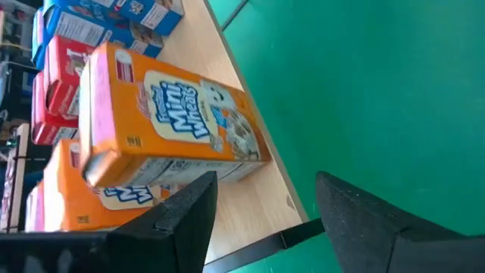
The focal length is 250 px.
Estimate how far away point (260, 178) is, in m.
0.21
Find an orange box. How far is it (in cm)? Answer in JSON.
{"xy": [169, 129], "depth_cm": 14.3}
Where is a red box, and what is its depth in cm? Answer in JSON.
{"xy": [68, 52], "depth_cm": 23.6}
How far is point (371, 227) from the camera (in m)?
0.07
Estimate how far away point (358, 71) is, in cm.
30.5
